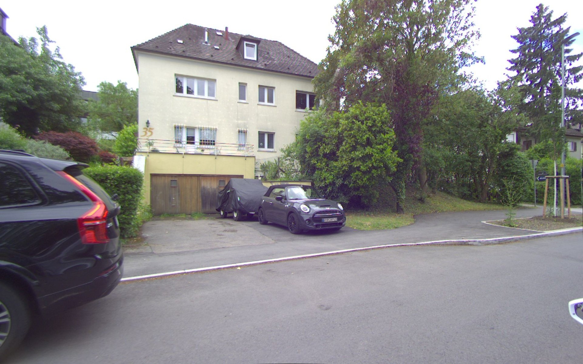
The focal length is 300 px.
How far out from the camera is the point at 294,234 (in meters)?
8.29

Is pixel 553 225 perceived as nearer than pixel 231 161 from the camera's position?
Yes

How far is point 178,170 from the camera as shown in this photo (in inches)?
612

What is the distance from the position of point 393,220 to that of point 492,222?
3.65 meters

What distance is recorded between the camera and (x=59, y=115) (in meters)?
13.8

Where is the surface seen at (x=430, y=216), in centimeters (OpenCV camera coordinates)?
(552, 126, 1207)

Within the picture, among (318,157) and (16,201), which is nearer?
(16,201)

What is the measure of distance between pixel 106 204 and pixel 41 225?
616mm

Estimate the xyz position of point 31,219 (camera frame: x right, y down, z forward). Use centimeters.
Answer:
(-223, 29, 254)

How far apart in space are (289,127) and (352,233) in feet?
42.8

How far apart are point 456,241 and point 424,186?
1026 centimetres

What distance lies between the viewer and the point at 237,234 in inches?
321

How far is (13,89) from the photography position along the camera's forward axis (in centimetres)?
1218

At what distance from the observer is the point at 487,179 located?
62.6 ft

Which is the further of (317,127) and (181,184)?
(181,184)

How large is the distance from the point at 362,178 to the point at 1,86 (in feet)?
46.9

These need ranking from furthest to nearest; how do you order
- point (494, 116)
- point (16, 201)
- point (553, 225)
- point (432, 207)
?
point (494, 116)
point (432, 207)
point (553, 225)
point (16, 201)

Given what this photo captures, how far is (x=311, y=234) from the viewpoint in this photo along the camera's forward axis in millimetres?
8246

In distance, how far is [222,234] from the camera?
811cm

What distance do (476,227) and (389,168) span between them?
3903 mm

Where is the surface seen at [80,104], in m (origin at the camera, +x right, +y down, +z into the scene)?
(-10.86, -3.89, 15.23)

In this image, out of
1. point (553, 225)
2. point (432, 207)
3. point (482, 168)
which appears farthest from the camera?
point (482, 168)

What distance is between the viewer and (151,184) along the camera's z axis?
15086mm
